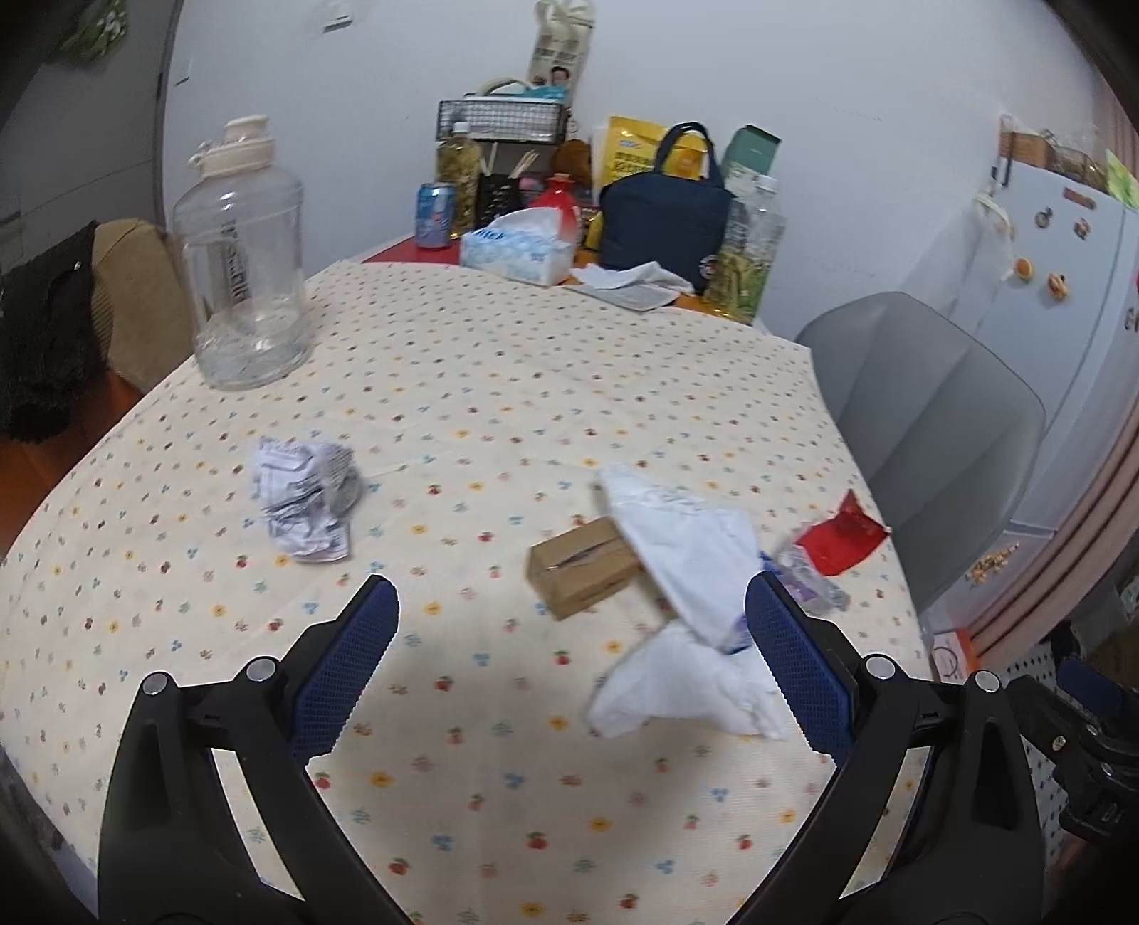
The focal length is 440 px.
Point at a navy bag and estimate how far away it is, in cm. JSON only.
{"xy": [666, 213], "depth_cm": 59.6}
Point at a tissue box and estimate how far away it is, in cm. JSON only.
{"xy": [517, 249], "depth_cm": 52.6}
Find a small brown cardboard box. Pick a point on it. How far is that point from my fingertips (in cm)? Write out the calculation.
Where the fingertips would meet: pixel (568, 569), depth ~ 13.1 cm
Small brown cardboard box: pixel (581, 569), depth ~ 19.8 cm
Forward = object depth - fingertip depth = 19.8 - 13.1 = 6.7 cm
Right of the fingertips ~ 0.6 cm
Down from the fingertips ~ 1.8 cm
Straight-line distance = sqrt(forward**2 + right**2 + down**2) = sqrt(6.7**2 + 0.6**2 + 1.8**2) = 7.0 cm
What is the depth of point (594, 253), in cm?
74.6
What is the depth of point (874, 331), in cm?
58.5
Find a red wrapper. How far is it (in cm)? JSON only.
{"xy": [841, 537], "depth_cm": 26.8}
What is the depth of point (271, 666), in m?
0.062
